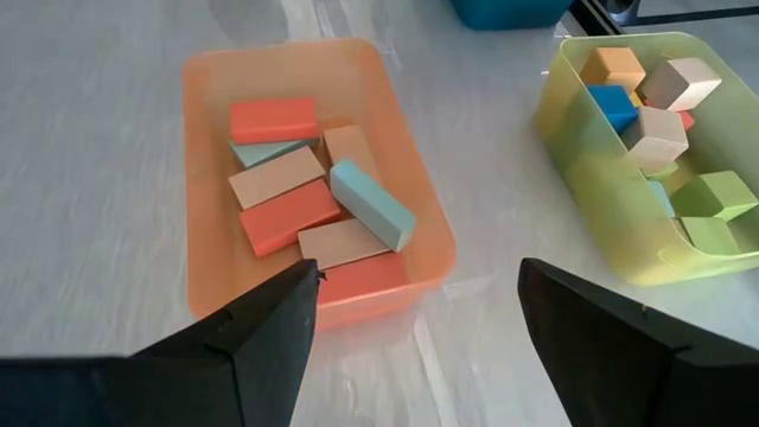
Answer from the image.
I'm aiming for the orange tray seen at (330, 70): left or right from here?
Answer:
left
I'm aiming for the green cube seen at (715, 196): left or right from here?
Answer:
right
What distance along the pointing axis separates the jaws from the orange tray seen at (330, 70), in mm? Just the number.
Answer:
201
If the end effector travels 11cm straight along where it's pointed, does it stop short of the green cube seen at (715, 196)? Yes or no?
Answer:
Yes.
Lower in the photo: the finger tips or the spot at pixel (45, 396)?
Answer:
The spot at pixel (45, 396).
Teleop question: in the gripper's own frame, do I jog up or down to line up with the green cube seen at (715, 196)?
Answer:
down
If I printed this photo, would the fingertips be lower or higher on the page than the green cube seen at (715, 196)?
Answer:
Lower.
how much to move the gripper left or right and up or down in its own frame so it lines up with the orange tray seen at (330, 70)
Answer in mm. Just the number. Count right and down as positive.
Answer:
[-46, -55]
